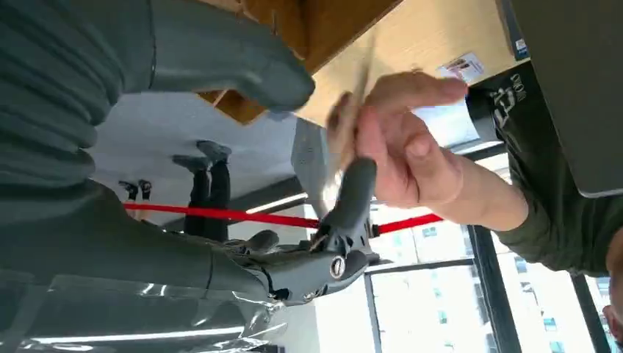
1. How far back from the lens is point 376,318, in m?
3.670
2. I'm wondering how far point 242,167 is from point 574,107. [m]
2.998
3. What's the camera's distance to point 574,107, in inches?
7.4
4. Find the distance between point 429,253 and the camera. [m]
3.424
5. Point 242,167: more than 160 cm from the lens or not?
yes
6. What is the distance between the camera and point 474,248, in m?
3.024
